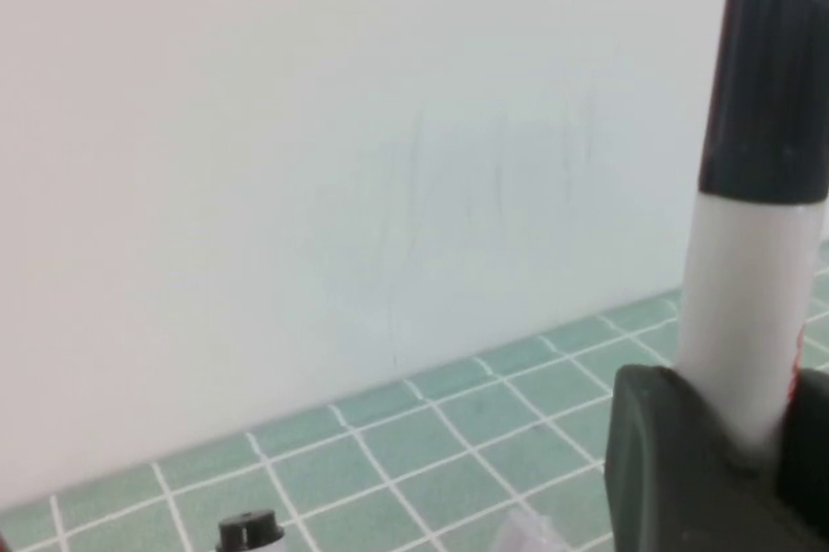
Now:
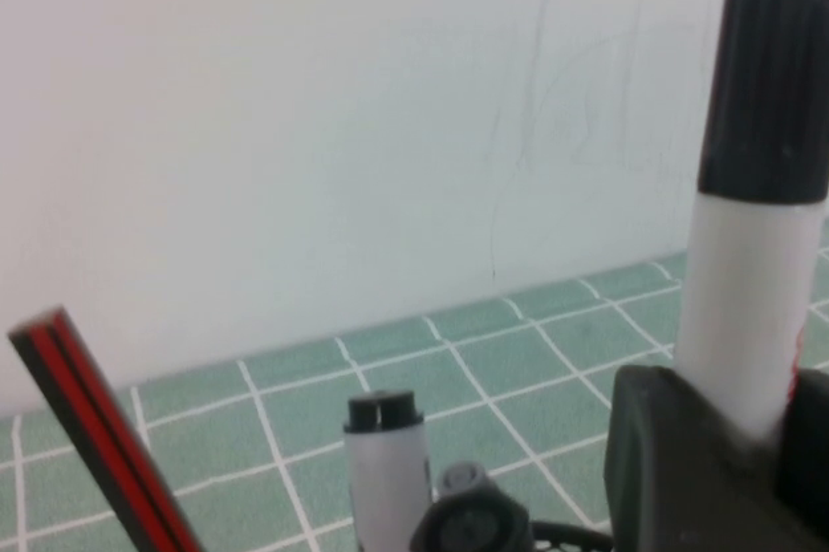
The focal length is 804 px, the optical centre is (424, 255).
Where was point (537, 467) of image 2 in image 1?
[433, 544]
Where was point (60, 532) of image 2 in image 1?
out of view
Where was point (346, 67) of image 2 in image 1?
[240, 188]
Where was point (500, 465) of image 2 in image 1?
[398, 545]
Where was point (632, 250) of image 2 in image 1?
[519, 326]
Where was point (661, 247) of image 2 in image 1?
[546, 322]
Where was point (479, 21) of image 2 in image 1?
[359, 140]
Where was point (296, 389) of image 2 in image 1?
[209, 486]
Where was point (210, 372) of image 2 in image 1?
[125, 476]
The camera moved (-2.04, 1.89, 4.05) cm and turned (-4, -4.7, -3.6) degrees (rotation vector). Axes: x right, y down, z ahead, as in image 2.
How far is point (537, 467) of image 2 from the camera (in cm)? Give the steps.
Match in image 1: (433, 544)
Lens distortion: small
Corrected for the turn = (433, 544) rotated by (4, 4.7, 3.6) degrees = (482, 485)
Parallax in x = 482 - 537 = -55 px
Pixels from centre = 482 - 424 = 58 px
Depth = (focal length · move right - pixels from centre · move ahead) / parallax = (804 · (-2.04) - 58 · 4.05) / (-55) = (-1640.16 - 234.9) / (-55) = -1875.06 / (-55) = 34.1 cm
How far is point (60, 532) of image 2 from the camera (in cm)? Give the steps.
Match in image 1: out of view, so can't triangulate
Depth by eye ≈ 32.9 cm
